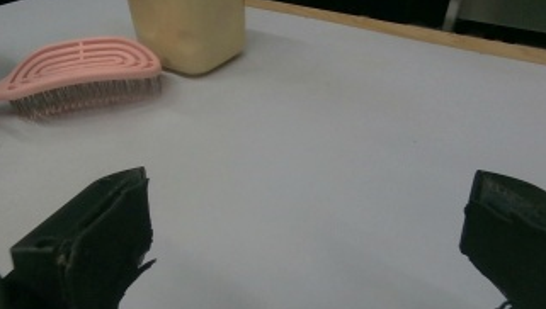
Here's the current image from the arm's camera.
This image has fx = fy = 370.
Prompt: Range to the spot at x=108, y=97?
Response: 30.1 cm.

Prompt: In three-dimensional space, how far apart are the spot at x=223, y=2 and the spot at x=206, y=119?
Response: 10.8 cm.

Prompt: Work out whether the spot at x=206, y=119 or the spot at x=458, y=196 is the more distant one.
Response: The spot at x=206, y=119.

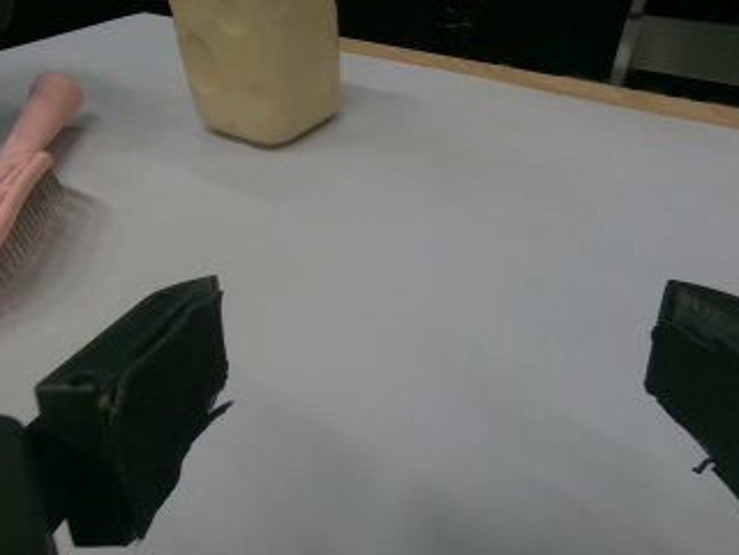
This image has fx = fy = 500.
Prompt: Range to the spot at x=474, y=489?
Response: 15.6 cm.

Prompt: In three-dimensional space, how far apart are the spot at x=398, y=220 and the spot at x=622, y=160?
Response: 15.5 cm.

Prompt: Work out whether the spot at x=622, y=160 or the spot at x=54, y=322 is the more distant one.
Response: The spot at x=622, y=160.

